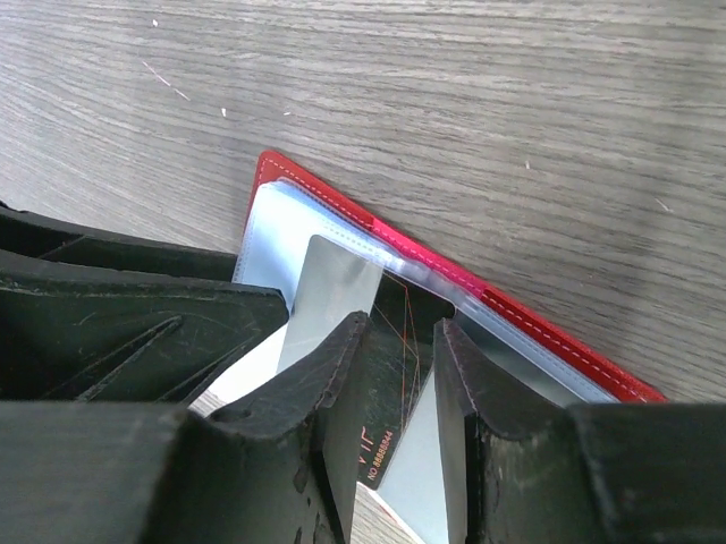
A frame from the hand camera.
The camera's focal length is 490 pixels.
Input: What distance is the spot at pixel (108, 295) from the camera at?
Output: 13.7cm.
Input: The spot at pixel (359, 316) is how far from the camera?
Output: 14.7cm.
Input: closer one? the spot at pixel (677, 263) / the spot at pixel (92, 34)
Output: The spot at pixel (677, 263).
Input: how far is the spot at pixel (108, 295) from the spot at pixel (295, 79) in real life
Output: 9.3cm.
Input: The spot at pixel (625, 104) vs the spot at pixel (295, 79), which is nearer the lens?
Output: The spot at pixel (625, 104).
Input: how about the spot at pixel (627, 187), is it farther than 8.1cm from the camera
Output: Yes.
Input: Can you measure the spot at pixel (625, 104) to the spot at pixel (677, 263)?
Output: 4.0cm.
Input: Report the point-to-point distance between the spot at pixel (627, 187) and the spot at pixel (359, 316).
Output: 8.1cm.
